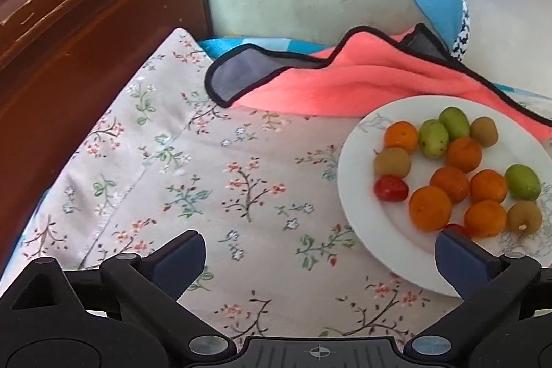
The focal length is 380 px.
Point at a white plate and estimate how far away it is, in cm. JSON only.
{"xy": [384, 228], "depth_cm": 27.3}
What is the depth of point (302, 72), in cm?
34.7
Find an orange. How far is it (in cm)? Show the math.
Location: (429, 203)
Opposite edges: (408, 208), (451, 208)
Size in the image = 451 - 408 = 43 px
True size: about 3.2 cm
Distance = focal length * true size / size in the image = 380 * 3.2 / 43 = 28.3 cm
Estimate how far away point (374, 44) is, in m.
0.370
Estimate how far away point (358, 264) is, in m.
0.263
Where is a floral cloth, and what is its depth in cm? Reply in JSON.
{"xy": [168, 164], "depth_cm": 32.3}
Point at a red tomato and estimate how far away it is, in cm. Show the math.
Location: (390, 189)
Opposite edges: (373, 188), (408, 188)
Size in the image = 408 - 373 = 35 px
True size: about 2.7 cm
Distance = focal length * true size / size in the image = 380 * 2.7 / 35 = 29.3 cm
